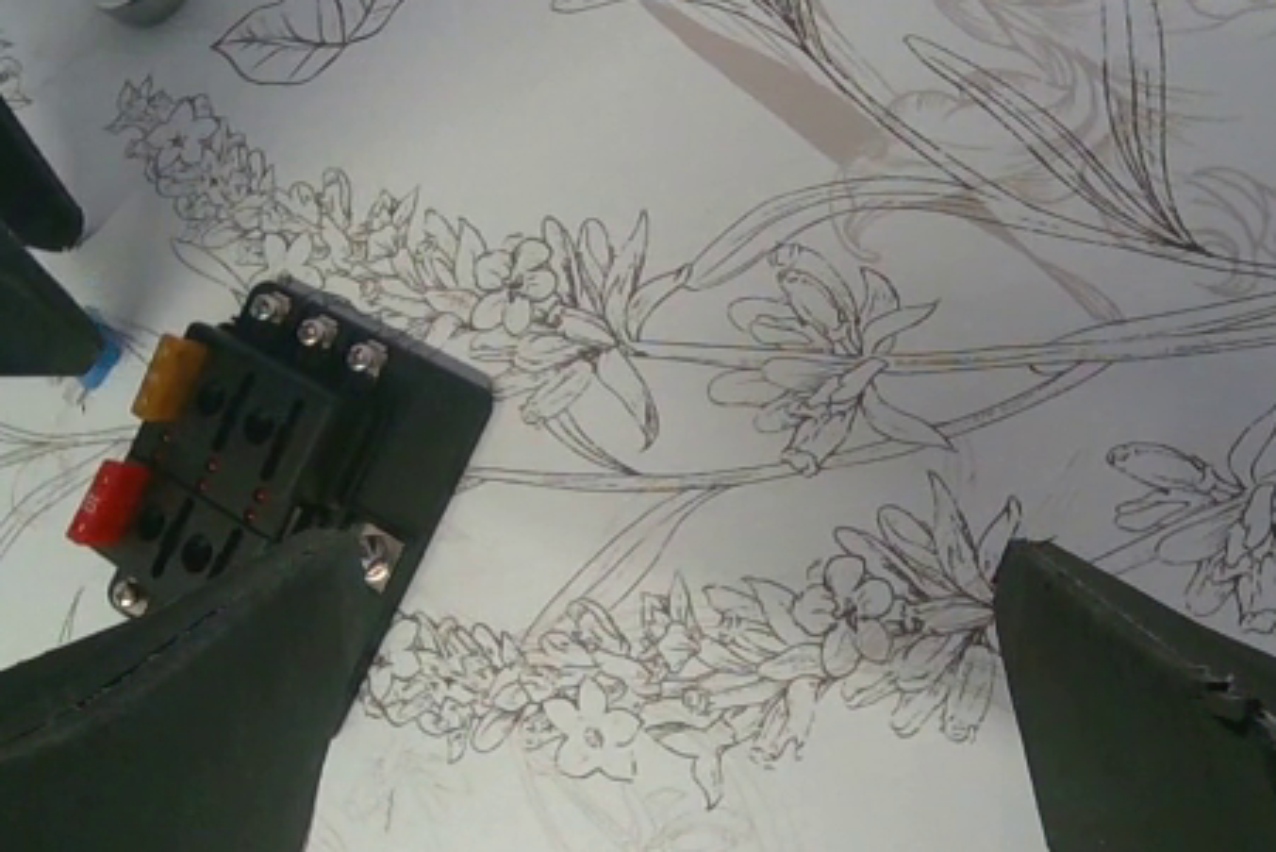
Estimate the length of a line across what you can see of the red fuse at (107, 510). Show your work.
Physical size ≈ 1.9 cm
Edge pixels: (91, 543), (131, 462)
Apparent size = sqrt((131 - 91)^2 + (543 - 462)^2) = 90 px
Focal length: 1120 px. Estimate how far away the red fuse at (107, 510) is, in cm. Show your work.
Distance from the camera = focal length * physical size / apparent size = 1120 * 1.9 / 90 = 23.6 cm
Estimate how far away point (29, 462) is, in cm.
28.3
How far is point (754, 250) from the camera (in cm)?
22.9
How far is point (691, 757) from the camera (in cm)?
21.6
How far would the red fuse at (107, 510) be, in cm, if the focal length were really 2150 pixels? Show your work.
Distance from the camera = focal length * physical size / apparent size = 2150 * 1.9 / 90 = 45.4 cm
